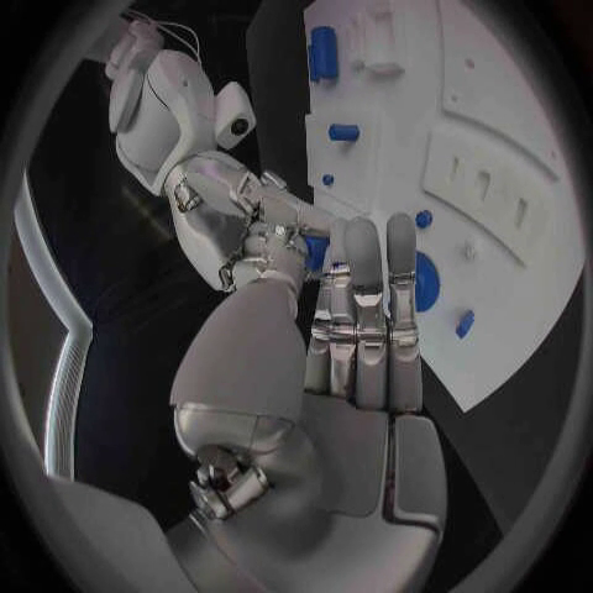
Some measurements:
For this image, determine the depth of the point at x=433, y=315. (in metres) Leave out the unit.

0.163

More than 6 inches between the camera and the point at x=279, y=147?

yep

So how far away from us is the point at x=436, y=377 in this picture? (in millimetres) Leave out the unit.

175

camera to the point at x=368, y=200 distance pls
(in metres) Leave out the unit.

0.189

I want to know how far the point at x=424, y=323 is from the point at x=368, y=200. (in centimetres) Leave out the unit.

14.3

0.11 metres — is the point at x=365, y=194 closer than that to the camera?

nope

